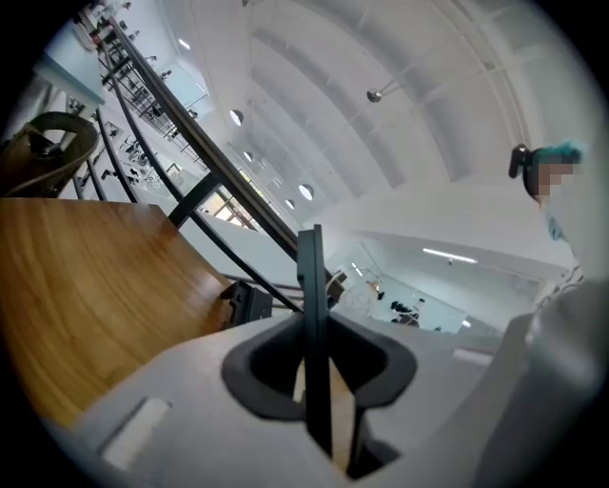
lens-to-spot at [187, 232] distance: 5.3 feet
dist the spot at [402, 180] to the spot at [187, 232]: 14.4 feet
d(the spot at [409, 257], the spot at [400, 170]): 8.0 feet
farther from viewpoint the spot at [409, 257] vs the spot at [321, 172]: the spot at [321, 172]
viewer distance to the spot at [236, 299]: 1.1 feet
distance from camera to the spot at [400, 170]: 9.4 feet
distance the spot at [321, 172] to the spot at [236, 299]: 17.9 feet
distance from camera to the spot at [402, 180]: 9.9 feet
